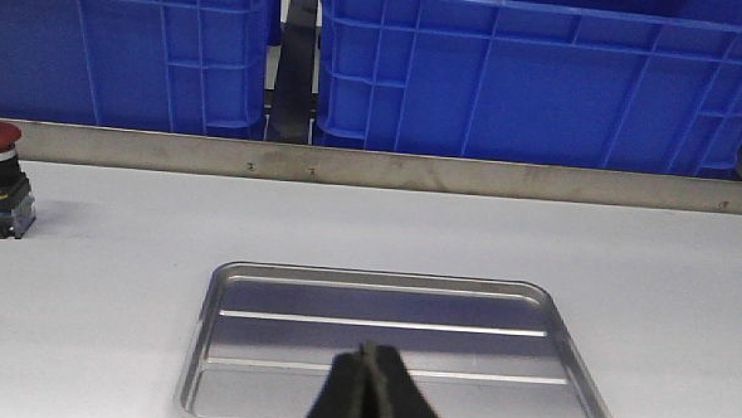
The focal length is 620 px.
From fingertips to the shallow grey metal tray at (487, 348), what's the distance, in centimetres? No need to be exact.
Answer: approx 30 cm
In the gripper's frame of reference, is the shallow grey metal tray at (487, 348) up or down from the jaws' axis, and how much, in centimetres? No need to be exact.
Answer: down: 14 cm
